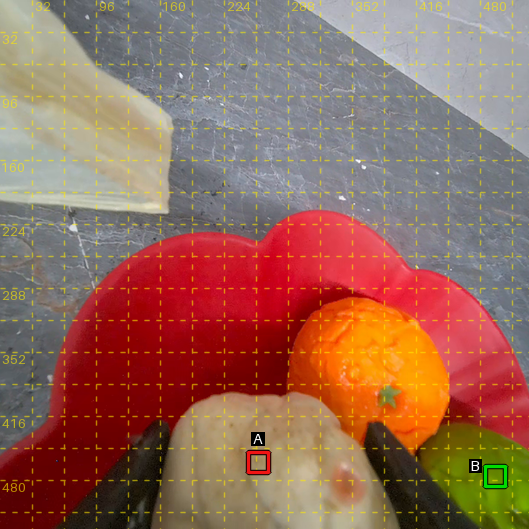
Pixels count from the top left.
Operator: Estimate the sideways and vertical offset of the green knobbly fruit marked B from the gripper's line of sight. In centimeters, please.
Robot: 7.9 cm right / 1.9 cm down
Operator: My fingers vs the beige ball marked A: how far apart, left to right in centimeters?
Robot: 0.2 cm left
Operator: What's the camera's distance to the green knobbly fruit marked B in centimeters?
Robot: 10.2 cm
